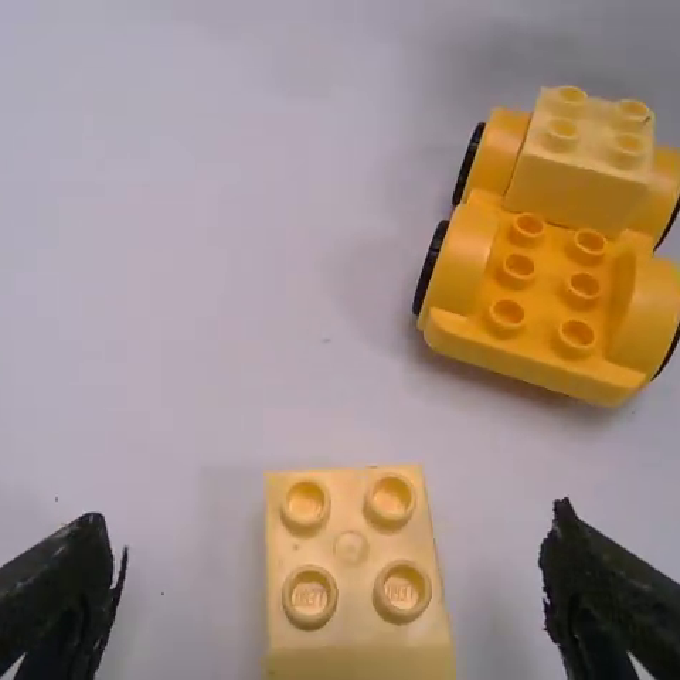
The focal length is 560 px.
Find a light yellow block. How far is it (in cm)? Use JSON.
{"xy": [357, 612], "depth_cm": 9.4}
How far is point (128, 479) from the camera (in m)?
0.128
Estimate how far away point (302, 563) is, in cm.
9.9
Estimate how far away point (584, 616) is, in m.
0.081
